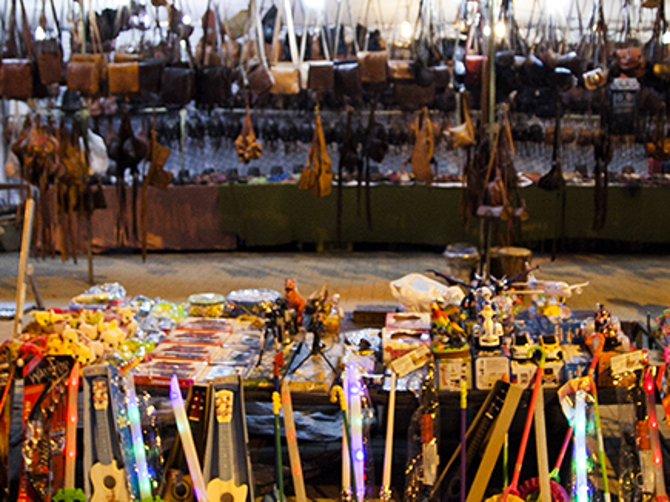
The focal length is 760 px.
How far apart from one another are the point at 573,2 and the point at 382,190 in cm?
372

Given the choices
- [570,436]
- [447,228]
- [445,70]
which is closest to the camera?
[570,436]

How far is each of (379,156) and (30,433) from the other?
219 inches

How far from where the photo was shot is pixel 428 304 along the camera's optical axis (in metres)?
4.57

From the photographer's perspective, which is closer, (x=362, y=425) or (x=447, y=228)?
(x=362, y=425)

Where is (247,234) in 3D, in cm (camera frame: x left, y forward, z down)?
(116, 1017, -22)

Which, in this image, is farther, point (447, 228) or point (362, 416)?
point (447, 228)

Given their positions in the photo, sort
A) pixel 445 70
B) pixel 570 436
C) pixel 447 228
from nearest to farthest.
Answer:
1. pixel 570 436
2. pixel 445 70
3. pixel 447 228

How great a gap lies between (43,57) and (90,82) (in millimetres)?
458

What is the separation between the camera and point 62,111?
8.84 meters

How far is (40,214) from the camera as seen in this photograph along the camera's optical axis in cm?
754

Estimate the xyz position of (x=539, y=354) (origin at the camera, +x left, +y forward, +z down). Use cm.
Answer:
(-91, 336, 46)

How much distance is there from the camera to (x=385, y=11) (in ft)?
23.0

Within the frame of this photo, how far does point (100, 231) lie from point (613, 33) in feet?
22.4

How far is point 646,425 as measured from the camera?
334 cm

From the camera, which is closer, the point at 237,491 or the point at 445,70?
the point at 237,491

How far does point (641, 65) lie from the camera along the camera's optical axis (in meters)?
6.62

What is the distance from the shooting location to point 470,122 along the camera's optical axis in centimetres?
677

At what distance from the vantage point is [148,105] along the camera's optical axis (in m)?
9.21

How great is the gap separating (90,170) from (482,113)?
4.12 m

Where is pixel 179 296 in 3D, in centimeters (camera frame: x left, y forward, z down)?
(161, 802, 47)

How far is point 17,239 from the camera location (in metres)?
10.4

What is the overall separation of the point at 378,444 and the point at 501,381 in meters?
1.27
